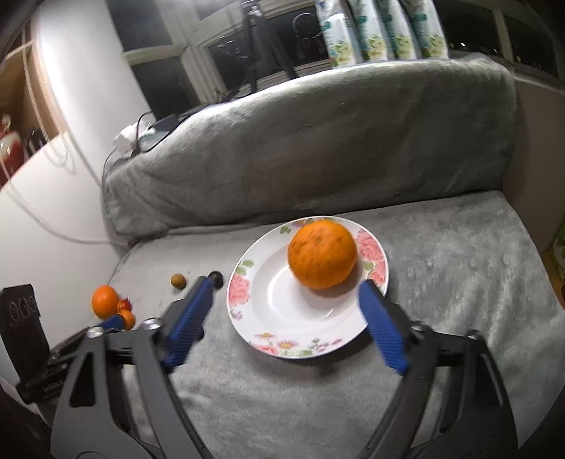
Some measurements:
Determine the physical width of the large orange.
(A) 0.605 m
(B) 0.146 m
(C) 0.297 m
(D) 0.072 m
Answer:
(D)
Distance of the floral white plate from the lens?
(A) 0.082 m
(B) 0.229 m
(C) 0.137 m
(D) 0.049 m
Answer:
(B)
